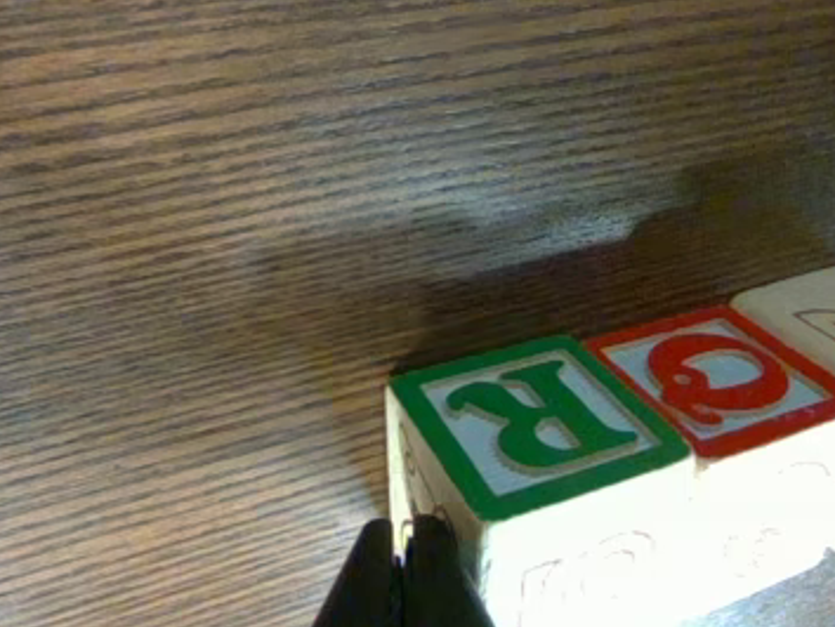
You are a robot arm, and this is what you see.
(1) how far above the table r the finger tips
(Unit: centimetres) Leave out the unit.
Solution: 2.0
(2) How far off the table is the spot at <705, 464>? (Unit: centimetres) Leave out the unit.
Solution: 2.9
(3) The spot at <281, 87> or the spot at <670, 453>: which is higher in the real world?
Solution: spot at <670, 453>
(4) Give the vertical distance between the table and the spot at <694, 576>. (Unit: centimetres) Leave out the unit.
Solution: 3.0
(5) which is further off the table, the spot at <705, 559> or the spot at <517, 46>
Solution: spot at <705, 559>
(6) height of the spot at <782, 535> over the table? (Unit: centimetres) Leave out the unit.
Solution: 3.0
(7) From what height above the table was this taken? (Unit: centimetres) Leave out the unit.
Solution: 8.4
